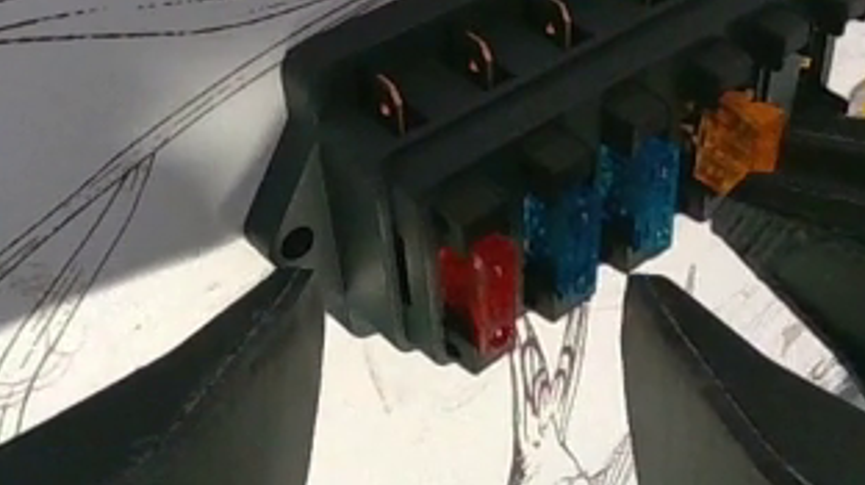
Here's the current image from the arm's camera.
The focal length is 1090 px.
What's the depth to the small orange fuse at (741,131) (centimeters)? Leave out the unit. 16.0
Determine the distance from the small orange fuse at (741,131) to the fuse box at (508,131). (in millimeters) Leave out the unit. 38
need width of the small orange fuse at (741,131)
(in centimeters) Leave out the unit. 1.2
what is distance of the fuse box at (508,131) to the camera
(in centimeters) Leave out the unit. 14.5
